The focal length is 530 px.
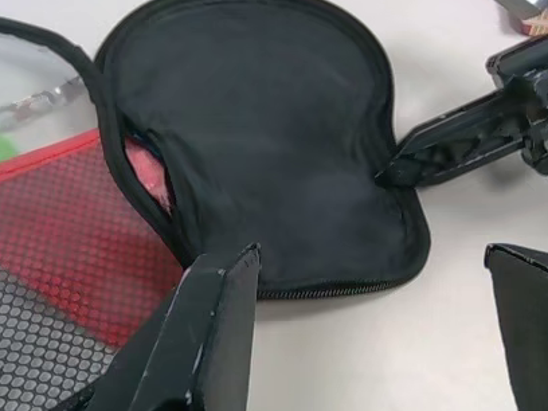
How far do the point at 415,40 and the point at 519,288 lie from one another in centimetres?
33.1

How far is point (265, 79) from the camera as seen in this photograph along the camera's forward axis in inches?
12.67

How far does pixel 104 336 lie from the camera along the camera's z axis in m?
0.205

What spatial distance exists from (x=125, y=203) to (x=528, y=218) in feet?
0.657

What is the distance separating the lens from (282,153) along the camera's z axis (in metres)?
0.280

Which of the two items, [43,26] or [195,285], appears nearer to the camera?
[195,285]

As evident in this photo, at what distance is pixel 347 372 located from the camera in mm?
209

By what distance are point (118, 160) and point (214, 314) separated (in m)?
0.197

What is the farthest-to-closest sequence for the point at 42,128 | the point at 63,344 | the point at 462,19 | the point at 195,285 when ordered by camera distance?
the point at 462,19, the point at 42,128, the point at 63,344, the point at 195,285

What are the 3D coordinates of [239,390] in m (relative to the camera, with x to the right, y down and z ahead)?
(-0.005, 0.028, 0.079)

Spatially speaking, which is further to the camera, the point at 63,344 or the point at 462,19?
the point at 462,19

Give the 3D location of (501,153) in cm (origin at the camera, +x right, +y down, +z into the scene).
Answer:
(11.4, -2.6, 25.5)

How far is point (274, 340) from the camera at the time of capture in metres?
0.219

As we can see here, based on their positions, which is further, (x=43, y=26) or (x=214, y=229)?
(x=43, y=26)

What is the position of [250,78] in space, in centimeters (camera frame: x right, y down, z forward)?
(-1.3, -7.6, 32.2)

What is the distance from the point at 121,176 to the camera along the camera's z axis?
24.9 cm

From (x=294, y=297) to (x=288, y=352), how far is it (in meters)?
0.025

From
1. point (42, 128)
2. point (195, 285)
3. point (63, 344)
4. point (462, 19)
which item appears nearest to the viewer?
point (195, 285)

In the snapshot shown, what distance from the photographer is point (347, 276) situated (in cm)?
23.4

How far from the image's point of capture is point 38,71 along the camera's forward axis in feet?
1.057

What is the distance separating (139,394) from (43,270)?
177mm

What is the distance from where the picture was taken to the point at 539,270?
79 millimetres

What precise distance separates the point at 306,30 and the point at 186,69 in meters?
0.086
